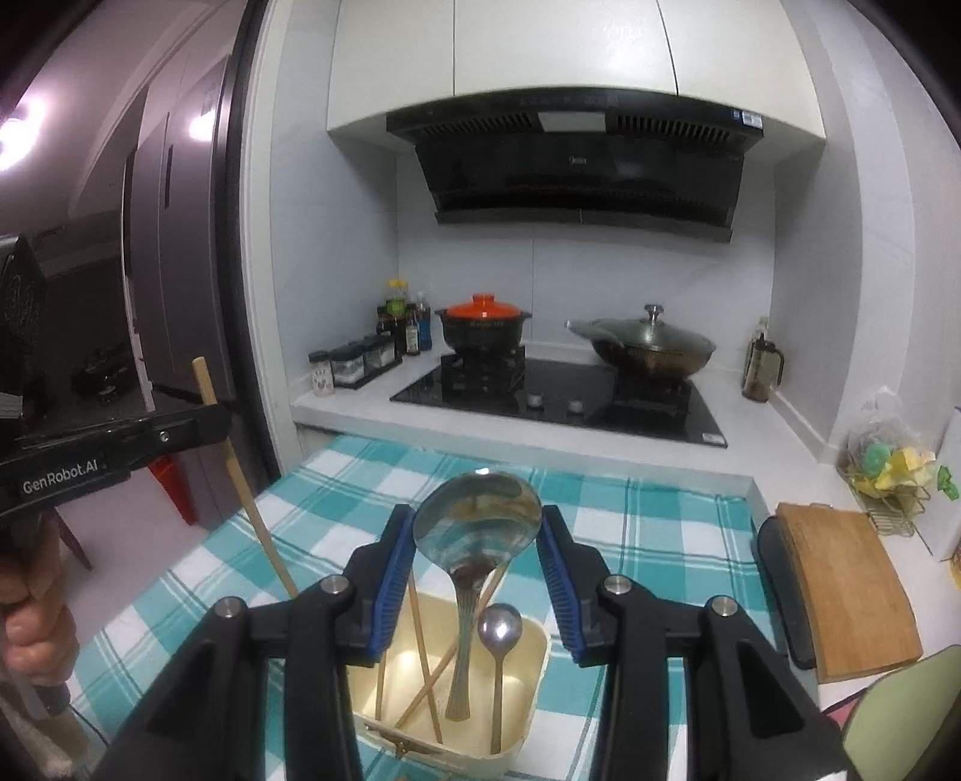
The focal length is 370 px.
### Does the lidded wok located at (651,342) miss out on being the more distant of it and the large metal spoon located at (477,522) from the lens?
No.

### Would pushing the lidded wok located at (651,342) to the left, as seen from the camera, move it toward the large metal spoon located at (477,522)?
Yes.

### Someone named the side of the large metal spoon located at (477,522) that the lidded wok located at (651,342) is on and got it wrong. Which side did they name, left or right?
Left.

